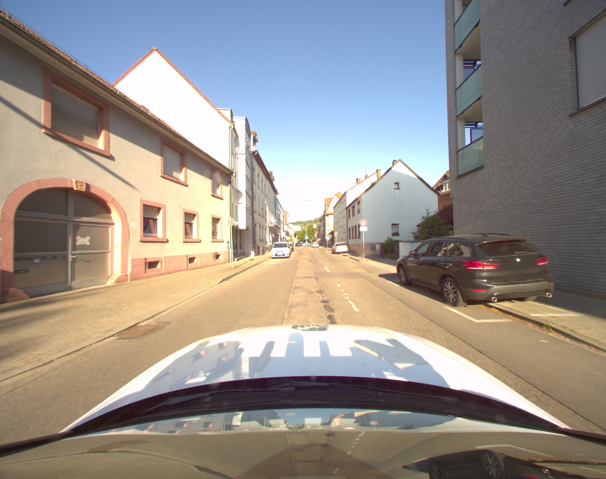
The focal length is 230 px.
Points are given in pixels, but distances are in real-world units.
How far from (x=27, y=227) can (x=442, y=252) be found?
36.7ft

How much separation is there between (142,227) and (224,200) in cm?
711

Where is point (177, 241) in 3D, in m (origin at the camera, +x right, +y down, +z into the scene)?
(-6.64, 0.14, 11.60)

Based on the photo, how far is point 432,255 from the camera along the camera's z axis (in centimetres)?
613

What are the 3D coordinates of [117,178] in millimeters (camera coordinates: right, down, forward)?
(-7091, -2209, 8483)

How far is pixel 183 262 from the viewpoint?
38.9 ft

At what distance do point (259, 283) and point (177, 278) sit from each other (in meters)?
3.50

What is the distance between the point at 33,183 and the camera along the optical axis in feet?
20.3

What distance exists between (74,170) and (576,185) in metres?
14.2

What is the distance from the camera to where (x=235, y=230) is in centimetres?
2382

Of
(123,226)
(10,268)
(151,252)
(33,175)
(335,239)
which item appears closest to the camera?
(10,268)

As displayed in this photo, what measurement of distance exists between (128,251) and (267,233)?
83.6ft

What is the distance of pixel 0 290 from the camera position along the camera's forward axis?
18.0 ft

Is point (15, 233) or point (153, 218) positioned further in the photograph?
point (153, 218)

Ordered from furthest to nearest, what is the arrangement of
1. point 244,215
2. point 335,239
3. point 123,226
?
1. point 335,239
2. point 244,215
3. point 123,226

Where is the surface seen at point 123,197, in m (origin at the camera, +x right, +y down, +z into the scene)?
(-7.09, -1.55, 8.74)

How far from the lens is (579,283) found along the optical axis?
566 cm

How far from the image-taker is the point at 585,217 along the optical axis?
5.50m

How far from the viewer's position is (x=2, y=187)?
562cm

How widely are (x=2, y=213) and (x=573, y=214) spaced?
14285mm

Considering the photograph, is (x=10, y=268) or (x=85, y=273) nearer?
(x=10, y=268)

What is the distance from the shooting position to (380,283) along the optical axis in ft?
26.4

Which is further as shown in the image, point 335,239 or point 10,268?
point 335,239
